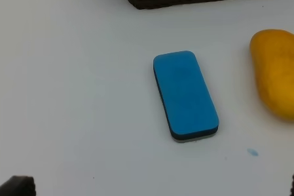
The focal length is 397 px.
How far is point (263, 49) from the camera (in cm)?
42.0
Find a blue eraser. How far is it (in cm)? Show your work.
Location: (185, 95)
Edge pixels: (162, 102), (207, 89)
Apparent size = sqrt((207 - 162)^2 + (102 - 89)^2) = 47 px
True size ≈ 5.0 cm
Distance = focal length * true size / apparent size = 397 * 5.0 / 47 = 42.2 cm
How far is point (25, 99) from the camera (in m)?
0.443
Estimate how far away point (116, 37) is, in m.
0.491
